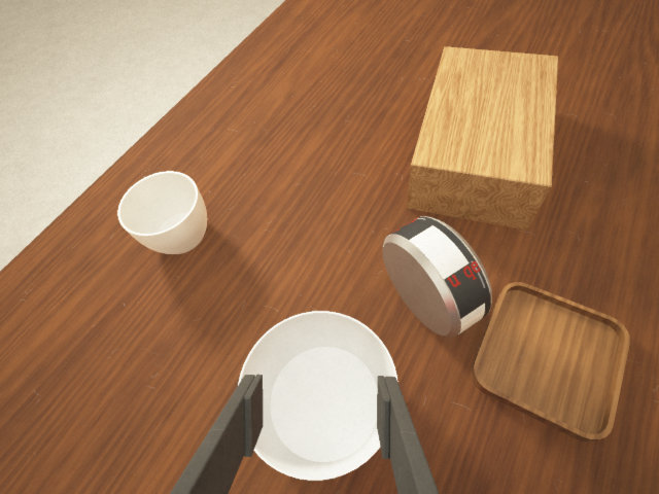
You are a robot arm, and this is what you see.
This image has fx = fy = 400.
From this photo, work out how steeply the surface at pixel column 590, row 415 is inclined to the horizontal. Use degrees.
0
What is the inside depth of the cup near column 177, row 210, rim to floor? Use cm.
4.7
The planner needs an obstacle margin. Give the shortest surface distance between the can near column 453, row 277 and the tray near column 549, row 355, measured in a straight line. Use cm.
1.4
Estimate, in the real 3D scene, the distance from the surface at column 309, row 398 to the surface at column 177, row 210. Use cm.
22.5
